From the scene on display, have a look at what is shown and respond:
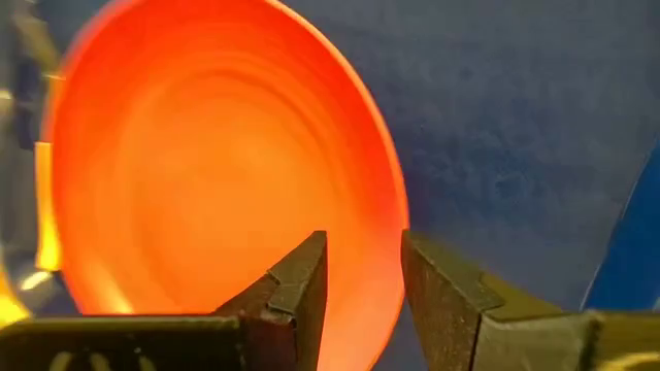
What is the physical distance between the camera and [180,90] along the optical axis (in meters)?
0.21

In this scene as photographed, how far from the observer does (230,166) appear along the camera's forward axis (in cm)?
20.6

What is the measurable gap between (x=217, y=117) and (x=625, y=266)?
222mm

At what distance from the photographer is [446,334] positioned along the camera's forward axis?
0.240 ft

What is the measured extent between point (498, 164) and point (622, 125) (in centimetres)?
5.0

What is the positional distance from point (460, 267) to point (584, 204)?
0.11m

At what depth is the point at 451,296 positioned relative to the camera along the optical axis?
0.07m

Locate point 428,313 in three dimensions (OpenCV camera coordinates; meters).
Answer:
(0.023, 0.032, 0.082)

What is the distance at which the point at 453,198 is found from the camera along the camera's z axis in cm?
17.0

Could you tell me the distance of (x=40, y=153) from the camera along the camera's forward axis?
268 mm

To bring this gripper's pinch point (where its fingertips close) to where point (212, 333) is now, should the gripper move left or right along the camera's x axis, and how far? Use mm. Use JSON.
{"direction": "left", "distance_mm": 23}

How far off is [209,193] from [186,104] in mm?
58

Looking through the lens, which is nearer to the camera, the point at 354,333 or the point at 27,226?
the point at 354,333

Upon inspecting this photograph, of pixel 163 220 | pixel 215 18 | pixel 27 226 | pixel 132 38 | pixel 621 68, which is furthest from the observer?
pixel 27 226

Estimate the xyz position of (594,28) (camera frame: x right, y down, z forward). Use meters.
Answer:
(0.108, -0.067, 0.139)

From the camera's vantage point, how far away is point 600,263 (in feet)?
0.49

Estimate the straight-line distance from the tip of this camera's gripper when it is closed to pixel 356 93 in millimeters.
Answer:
68

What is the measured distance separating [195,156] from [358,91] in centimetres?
12.6

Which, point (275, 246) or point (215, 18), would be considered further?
point (275, 246)

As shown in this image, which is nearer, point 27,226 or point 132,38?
point 132,38

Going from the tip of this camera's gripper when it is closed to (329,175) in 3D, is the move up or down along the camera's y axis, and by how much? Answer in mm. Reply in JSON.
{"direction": "up", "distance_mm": 24}

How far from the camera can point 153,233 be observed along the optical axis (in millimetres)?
238

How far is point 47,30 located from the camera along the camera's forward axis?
262mm

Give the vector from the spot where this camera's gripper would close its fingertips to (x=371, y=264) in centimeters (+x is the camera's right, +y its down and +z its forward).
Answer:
(0.6, 2.0, 5.4)

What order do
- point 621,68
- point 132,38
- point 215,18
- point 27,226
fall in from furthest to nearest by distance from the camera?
1. point 27,226
2. point 132,38
3. point 215,18
4. point 621,68

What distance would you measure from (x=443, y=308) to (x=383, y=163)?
0.275ft

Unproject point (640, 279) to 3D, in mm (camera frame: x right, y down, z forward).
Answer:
(128, 39, 139)
